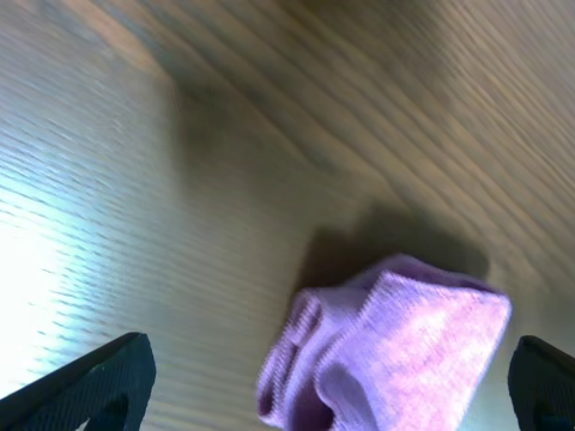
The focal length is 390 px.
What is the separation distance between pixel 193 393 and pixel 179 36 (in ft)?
0.625

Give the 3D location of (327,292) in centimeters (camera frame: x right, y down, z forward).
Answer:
(2.3, 4.3, 21.6)

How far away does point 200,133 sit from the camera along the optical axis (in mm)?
198

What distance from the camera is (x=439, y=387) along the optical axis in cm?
23.6

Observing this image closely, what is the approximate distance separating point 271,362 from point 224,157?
0.127 meters

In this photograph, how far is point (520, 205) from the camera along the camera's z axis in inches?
11.27

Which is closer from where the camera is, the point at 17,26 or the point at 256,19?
the point at 17,26

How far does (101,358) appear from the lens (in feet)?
0.268

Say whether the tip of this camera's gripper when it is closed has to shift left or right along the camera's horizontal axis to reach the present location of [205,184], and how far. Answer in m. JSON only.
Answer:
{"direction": "left", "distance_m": 0.050}

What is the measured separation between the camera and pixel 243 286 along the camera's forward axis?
0.225m

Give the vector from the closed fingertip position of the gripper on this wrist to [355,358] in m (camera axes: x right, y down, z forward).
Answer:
(0.029, 0.047, 0.122)

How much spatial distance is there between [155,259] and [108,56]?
9.6 centimetres

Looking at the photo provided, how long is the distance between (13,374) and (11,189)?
0.289 ft

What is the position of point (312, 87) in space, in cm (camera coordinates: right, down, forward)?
(1.4, -6.9, 21.1)

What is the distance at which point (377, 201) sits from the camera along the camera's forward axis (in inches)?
9.51

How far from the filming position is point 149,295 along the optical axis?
8.20 inches

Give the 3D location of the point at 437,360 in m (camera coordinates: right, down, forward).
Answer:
(0.092, 0.089, 0.228)

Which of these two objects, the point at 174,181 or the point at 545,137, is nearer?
the point at 174,181

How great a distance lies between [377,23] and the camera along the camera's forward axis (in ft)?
0.704

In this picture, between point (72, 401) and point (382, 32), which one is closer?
point (72, 401)

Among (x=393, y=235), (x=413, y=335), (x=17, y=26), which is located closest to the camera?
(x=17, y=26)

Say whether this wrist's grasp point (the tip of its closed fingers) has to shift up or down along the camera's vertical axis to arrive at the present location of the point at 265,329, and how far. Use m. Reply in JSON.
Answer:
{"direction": "down", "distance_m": 0.035}

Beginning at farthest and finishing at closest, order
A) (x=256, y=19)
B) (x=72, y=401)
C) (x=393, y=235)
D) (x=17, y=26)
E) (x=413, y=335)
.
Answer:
(x=393, y=235) → (x=413, y=335) → (x=256, y=19) → (x=17, y=26) → (x=72, y=401)

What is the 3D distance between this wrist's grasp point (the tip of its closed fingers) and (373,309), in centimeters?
11.1

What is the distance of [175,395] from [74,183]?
0.127m

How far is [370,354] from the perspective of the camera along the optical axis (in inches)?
8.53

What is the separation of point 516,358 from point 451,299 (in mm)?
128
